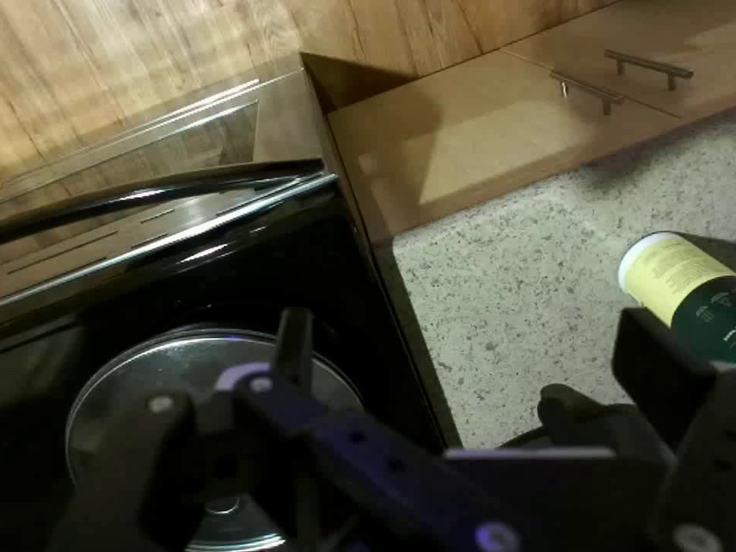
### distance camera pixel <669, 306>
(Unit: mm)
Roughly 549 mm.

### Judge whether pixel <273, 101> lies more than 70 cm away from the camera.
yes

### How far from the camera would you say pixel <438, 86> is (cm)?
Its depth is about 114.2 cm.

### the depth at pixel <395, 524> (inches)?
Close to 3.1 in.

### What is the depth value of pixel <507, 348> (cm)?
Around 66.6 cm.

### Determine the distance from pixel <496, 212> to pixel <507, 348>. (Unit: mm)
About 176 mm apart.

